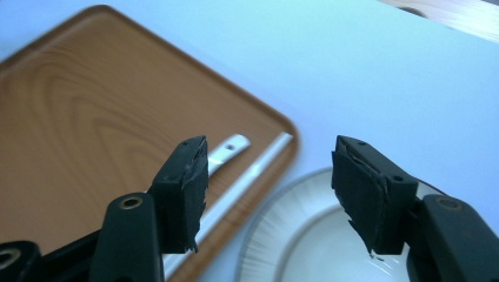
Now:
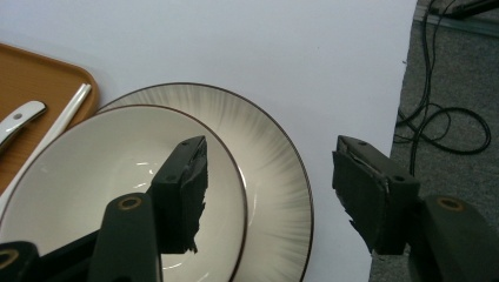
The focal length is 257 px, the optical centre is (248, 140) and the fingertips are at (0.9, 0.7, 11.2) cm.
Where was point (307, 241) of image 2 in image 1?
out of view
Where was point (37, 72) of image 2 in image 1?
[245, 108]
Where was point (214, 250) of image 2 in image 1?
out of view
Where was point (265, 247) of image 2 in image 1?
out of view
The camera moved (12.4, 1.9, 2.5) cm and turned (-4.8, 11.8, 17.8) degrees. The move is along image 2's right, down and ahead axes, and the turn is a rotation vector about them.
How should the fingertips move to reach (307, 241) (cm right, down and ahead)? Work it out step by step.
Same point in image 1: out of view, so can't triangulate
Depth ≈ 15.0 cm
Right of the camera = (x − centre x) × depth ÷ focal length = (307 − 248) × 15.0 ÷ 257 = 3.4 cm
Down from the camera = (y − centre y) × depth ÷ focal length = (241 − 140) × 15.0 ÷ 257 = 5.9 cm
Offset = (right, down, depth) − fingertips = (3.4, 5.9, 15.0) − (0.9, 0.7, 11.2) = (2.5, 5.2, 3.8) cm
If I closed now, would that point be between the fingertips? no
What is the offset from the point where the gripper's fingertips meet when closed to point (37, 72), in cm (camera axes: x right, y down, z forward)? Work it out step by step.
Same point in image 1: (245, 108)
Lens distortion: small
Corrected for the turn = (245, 108) rotated by (4.8, -11.8, -17.8) degrees = (178, 96)
Parallax in x = 178 − 37 = 141 px
Pixels from centre = 178 − 248 = -70 px
Depth = (focal length × move right − pixels from centre × move ahead) ÷ parallax = (257 × 12.4 − (-70) × 2.5) ÷ 141 = (3186.8 − (-175)) ÷ 141 = 3361.8 ÷ 141 = 23.8 cm
Right of the camera ≈ -19.9 cm
Down from the camera ≈ -6.4 cm
Offset = (right, down, depth) − fingertips = (-19.9, -6.4, 23.8) − (0.9, 0.7, 11.2) = (-20.8, -7.1, 12.6) cm
If I closed now, would that point be between the fingertips? no
